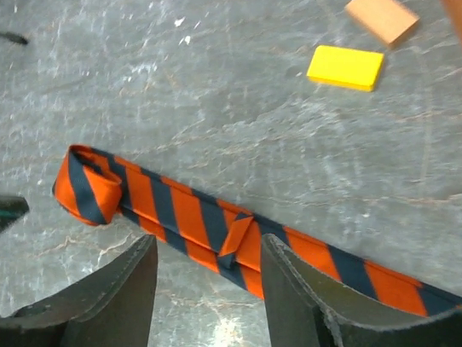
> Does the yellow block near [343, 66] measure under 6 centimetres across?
Yes.
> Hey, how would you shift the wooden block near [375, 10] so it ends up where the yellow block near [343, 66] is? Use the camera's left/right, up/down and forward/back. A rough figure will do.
2 centimetres left / 4 centimetres down / 0 centimetres forward.
